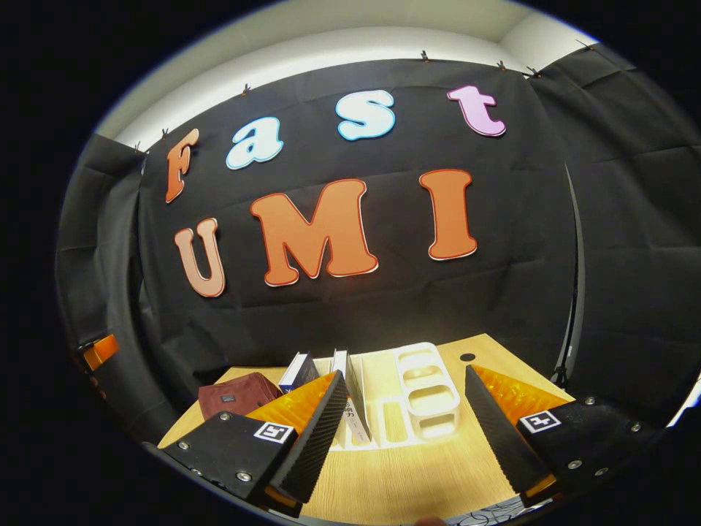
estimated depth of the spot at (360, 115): 60.9cm
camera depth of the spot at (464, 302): 72.8cm
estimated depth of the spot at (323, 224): 66.7cm
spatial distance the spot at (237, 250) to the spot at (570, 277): 126.8cm
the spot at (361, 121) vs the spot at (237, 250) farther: The spot at (237, 250)
